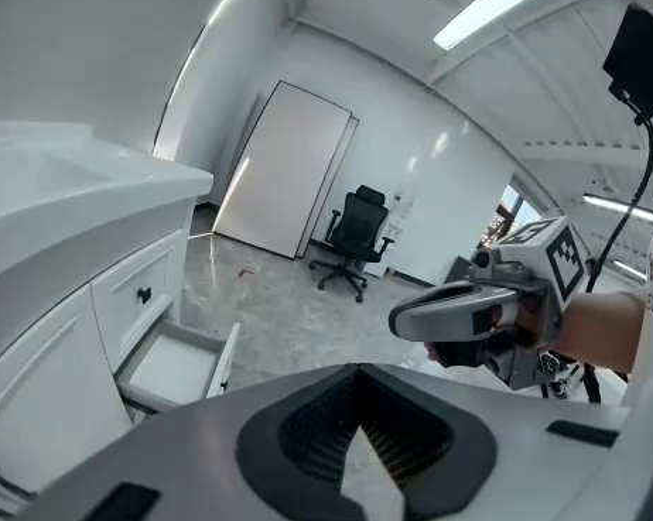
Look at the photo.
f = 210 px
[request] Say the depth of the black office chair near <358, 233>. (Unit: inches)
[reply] 96.9in.
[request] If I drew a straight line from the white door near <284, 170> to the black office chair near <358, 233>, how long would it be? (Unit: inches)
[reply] 43.2in.
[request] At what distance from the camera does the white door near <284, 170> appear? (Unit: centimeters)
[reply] 225.4cm.
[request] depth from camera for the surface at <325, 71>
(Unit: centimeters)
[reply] 231.5cm.
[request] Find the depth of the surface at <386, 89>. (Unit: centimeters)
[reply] 240.3cm.
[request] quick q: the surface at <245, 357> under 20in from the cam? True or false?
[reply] False.
